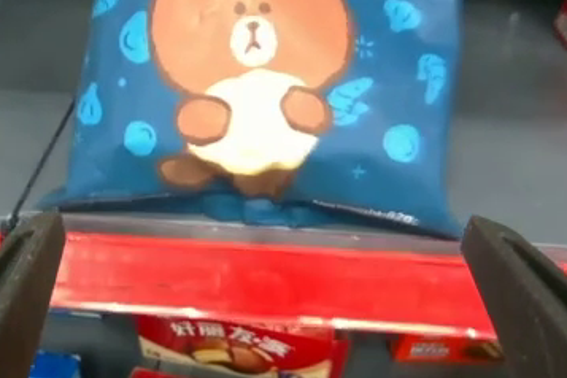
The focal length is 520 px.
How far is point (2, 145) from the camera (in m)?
0.32
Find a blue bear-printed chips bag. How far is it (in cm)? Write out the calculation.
Pixel: (262, 107)
Edge pixels: (80, 91), (450, 96)
Apparent size = √((450 − 80)² + (96 − 91)²) = 370 px
True size ≈ 16.8 cm
Distance from the camera = focal length × true size / apparent size = 520 × 16.8 / 370 = 23.6 cm
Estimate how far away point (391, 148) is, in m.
0.23
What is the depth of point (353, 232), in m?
0.25
